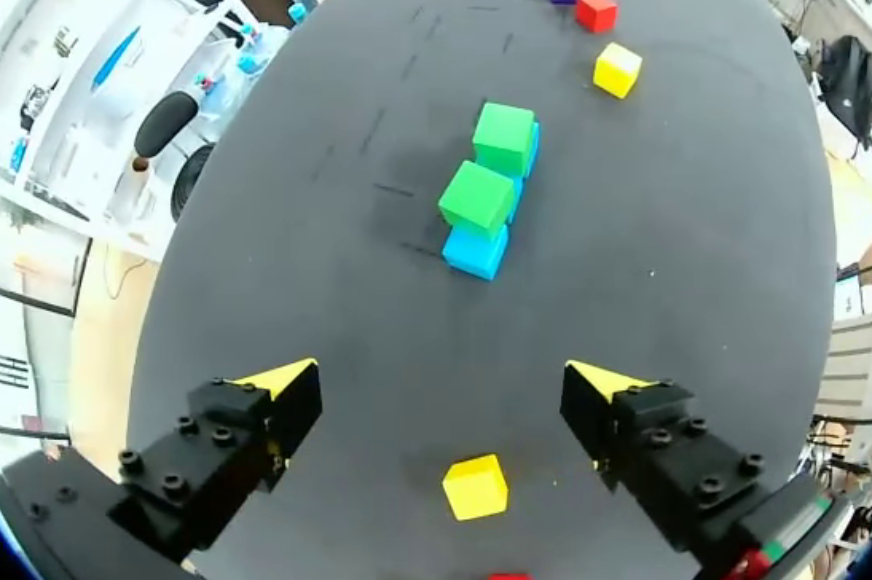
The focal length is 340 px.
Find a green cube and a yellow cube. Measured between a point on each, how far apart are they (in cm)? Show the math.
Green cube: at (475, 203), depth ≈ 17.0 cm
Yellow cube: at (617, 67), depth ≈ 20.9 cm
Gap across the image ≈ 16.7 cm
Depth gap = 20.9 - 17.0 = 3.9 cm
Total distance = √(gap across the image² + depth gap²) = √(16.7² + 3.9²) = 17.1 cm
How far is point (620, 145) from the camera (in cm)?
22.2
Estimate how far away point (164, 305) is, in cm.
27.8
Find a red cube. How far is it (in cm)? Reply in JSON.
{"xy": [595, 11], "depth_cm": 23.4}
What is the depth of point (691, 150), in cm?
20.7
